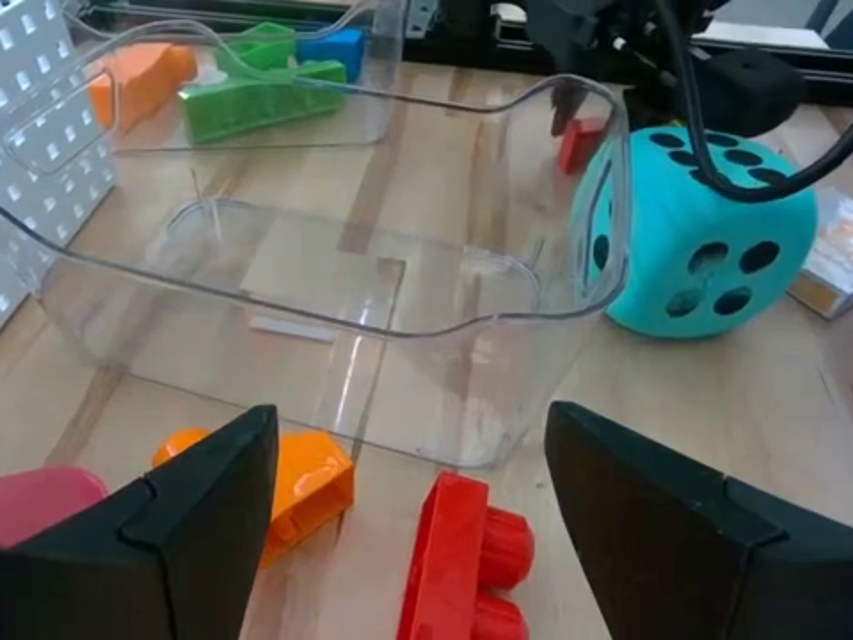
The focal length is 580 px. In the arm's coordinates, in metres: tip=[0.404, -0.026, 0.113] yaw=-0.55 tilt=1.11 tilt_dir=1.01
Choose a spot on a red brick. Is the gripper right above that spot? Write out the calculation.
Red brick: at (466, 560)
Going straight down, the gripper lands at: (385, 632)
Error right in the image: about 0.025 m
Error up in the image: about 0.012 m
Image right, in the arm's axes = (cos(yaw), sin(yaw)) = (cos(-0.55), sin(-0.55)) = (0.853, -0.523)
Image up, in the arm's axes = (-sin(yaw), cos(yaw)) = (0.523, 0.853)
Move = error right * image right + error up * image up = 0.025 * (0.853, -0.523) + 0.012 * (0.523, 0.853) = (0.028, -0.003) m
Target = tip + move = (0.404, -0.026) + (0.028, -0.003) = (0.432, -0.029) m
Length of the move = sqrt(0.028^2 + (-0.003)^2) = 0.028 m
Lined up (within 0.02 m)? 0.028 >= 0.02, so no
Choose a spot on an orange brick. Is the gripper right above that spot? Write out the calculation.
Orange brick: at (297, 489)
Going straight down, the gripper lands at: (385, 632)
Error right in the image: about -0.032 m
Error up in the image: about 0.038 m
Image right, in the arm's axes = (cos(yaw), sin(yaw)) = (cos(-0.55), sin(-0.55)) = (0.853, -0.523)
Image up, in the arm's axes = (-sin(yaw), cos(yaw)) = (0.523, 0.853)
Move = error right * image right + error up * image up = -0.032 * (0.853, -0.523) + 0.038 * (0.523, 0.853) = (-0.007, 0.049) m
Target = tip + move = (0.404, -0.026) + (-0.007, 0.049) = (0.397, 0.023) m
Length of the move = sqrt((-0.007)^2 + 0.049^2) = 0.049 m
Lined up (within 0.02 m)? 0.049 >= 0.02, so no
